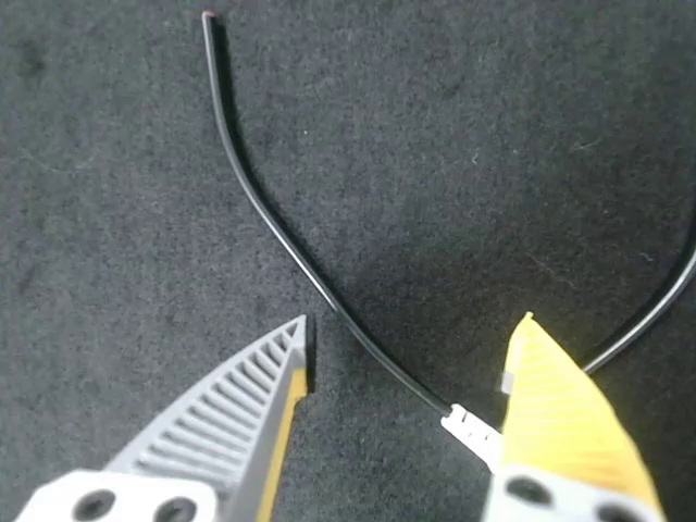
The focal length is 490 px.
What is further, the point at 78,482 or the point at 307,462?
the point at 307,462

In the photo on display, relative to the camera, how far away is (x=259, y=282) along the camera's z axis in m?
0.14

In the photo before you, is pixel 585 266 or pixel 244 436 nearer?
pixel 244 436

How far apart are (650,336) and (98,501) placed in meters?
0.14

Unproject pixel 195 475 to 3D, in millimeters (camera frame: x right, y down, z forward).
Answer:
(-22, 35, 78)

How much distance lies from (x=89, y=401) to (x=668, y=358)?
0.542 ft

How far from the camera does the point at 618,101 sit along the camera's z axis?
5.06 inches

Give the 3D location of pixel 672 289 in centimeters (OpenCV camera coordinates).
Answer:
(8.9, 0.9, 13.2)

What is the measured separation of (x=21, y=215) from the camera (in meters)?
0.15

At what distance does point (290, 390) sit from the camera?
105 millimetres

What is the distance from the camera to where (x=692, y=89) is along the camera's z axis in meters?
0.13

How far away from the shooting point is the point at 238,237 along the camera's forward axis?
0.14m

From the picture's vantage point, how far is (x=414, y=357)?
140 mm

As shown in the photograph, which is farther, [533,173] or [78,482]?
[533,173]

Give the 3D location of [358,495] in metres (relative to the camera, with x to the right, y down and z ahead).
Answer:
(0.006, 0.070, 0.145)

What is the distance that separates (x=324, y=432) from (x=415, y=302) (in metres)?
0.05

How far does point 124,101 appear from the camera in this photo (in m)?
0.14

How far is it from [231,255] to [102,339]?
0.154 feet

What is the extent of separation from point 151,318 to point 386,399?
7.2cm

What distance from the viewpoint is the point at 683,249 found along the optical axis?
13.1cm

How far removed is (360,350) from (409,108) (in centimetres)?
6.8
